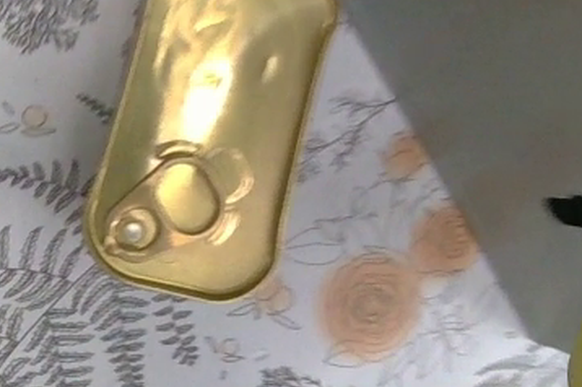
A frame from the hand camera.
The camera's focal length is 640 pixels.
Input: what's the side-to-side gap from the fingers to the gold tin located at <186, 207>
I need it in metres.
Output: left: 0.019 metres
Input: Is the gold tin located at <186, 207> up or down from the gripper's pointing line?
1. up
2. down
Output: 2. down
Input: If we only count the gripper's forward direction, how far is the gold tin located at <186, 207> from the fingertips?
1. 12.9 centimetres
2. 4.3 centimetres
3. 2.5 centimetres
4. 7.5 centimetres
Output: 4. 7.5 centimetres
